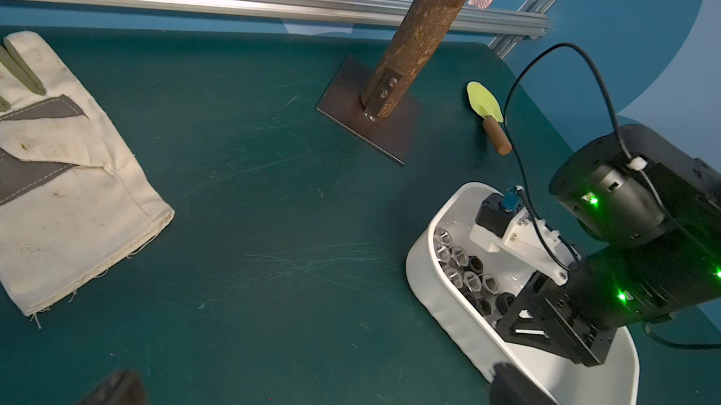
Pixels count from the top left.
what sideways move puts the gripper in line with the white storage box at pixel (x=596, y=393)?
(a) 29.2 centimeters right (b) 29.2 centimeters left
a
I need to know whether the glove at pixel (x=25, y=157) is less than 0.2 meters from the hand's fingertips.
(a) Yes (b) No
b
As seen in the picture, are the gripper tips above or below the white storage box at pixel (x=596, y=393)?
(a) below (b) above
b
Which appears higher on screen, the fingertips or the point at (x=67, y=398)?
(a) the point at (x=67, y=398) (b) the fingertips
b
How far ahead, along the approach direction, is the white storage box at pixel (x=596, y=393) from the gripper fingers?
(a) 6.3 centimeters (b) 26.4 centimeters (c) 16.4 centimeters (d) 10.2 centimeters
c
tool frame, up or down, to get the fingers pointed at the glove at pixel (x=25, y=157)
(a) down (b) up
a
